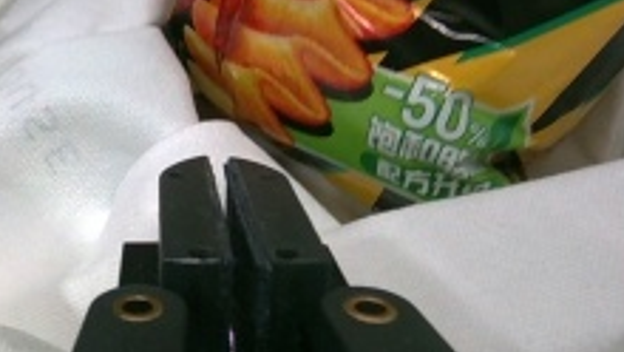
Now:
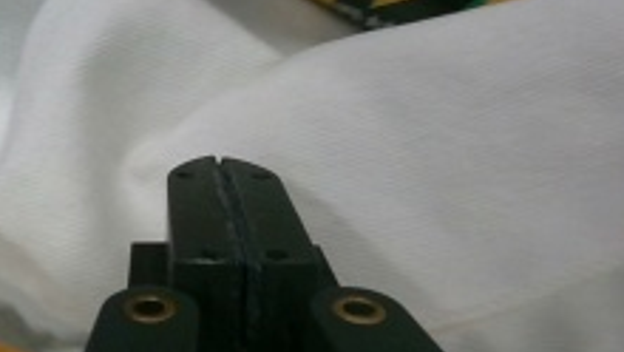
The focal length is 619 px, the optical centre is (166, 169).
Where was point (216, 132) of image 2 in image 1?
hidden
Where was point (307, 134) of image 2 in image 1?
hidden
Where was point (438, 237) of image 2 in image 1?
out of view
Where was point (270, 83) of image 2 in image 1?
hidden
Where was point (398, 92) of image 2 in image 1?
hidden
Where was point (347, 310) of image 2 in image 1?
on the gripper
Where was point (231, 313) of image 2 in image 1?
on the gripper
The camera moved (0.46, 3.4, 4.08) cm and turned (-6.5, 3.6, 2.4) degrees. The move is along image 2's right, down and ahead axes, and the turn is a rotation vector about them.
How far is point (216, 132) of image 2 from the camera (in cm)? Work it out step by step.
In image 1: hidden, so can't triangulate
Depth ≈ 12.6 cm
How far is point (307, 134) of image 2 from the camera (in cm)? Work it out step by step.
In image 1: hidden, so can't triangulate
Depth ≈ 11.1 cm
